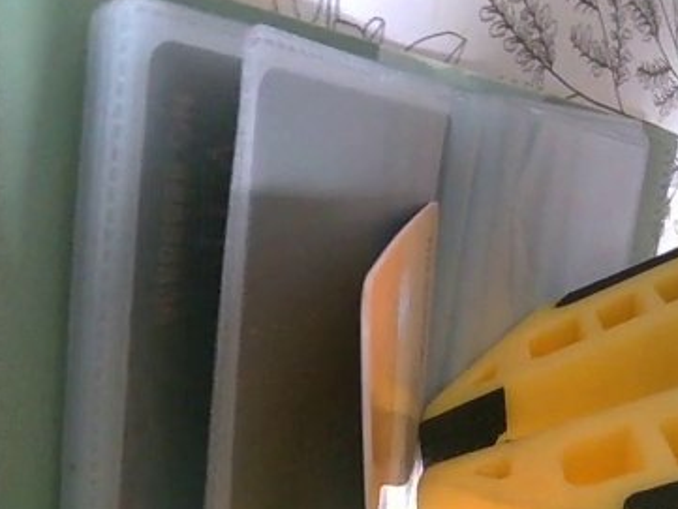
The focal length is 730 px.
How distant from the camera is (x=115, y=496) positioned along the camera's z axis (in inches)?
3.35

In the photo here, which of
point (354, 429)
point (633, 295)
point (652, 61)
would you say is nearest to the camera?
point (354, 429)

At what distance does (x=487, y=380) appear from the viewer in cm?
12.6

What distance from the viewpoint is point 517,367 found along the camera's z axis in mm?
124

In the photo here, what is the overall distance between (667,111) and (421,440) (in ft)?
0.383

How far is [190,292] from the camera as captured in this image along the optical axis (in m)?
0.088

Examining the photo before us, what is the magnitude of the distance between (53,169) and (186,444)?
0.036 m

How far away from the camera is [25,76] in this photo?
0.263 feet

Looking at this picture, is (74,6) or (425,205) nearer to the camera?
(74,6)

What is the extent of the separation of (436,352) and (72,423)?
0.064 m

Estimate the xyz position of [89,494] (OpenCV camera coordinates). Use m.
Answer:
(-0.029, 0.028, 0.084)

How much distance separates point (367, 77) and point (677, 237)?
14.3 cm

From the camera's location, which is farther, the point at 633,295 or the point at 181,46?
the point at 633,295

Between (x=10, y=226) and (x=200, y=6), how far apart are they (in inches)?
1.38

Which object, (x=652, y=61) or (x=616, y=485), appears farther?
(x=652, y=61)

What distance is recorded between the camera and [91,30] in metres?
0.080

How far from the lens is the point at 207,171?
8.6 centimetres

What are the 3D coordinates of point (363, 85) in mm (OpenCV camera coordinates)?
(3, -21, 95)

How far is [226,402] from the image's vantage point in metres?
0.085

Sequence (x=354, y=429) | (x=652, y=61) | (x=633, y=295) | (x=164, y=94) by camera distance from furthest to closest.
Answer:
1. (x=652, y=61)
2. (x=633, y=295)
3. (x=354, y=429)
4. (x=164, y=94)

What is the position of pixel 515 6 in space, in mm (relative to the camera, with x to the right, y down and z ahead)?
(32, -45, 136)

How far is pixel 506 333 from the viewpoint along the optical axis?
0.460 feet

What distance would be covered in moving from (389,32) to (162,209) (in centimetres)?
5.2
